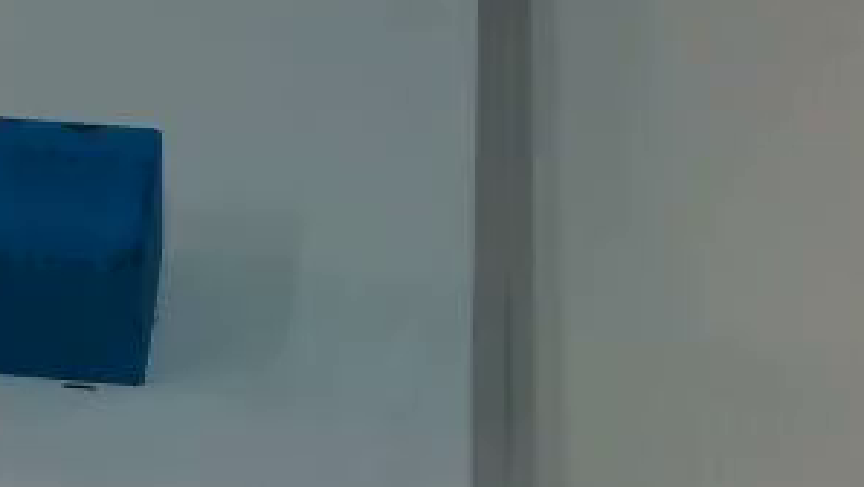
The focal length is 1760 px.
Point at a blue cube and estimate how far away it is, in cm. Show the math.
Position in the image: (56, 227)
Opposite edges: (43, 376), (64, 122)
Apparent span = √((64 - 43)² + (376 - 122)²) = 255 px
Real span ≈ 6.6 cm
Distance from the camera = focal length × real span / apparent span = 1760 × 6.6 / 255 = 45.6 cm
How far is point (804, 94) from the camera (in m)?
0.543
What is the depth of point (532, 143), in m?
0.528
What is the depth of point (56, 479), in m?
0.447
